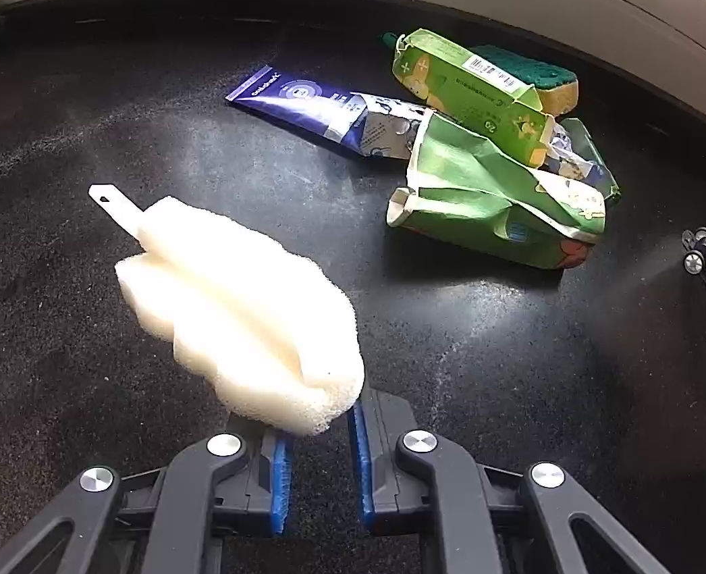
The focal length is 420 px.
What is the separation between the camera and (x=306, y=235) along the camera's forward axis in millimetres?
240

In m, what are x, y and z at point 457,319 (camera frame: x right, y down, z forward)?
(0.058, 0.018, 0.227)

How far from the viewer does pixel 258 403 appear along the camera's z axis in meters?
0.082

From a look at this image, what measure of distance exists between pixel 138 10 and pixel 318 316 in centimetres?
44.9

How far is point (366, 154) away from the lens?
0.255 m

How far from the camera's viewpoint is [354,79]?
1.011ft

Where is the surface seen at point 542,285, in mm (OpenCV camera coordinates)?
(120, 0, 243)

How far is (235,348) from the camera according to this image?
8.7 cm

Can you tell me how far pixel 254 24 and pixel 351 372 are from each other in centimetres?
38.4

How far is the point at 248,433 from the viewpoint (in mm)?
86

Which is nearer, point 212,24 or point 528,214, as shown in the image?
point 528,214

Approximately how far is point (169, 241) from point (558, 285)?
23.1cm

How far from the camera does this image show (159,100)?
0.281 m

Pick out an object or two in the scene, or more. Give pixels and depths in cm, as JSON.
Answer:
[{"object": "crumpled green bag", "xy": [490, 195], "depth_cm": 21.1}, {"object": "white foam sponge brush", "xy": [241, 317], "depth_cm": 9.1}, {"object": "black counter", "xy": [9, 329], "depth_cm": 19.0}, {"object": "blue tube", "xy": [315, 106], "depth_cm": 27.3}, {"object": "green carton", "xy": [469, 94], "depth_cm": 24.3}]

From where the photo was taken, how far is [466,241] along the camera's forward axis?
0.222 meters

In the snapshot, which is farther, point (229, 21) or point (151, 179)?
point (229, 21)

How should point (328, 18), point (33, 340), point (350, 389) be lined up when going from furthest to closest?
point (328, 18) > point (33, 340) > point (350, 389)

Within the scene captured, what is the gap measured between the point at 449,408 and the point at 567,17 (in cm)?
35.5
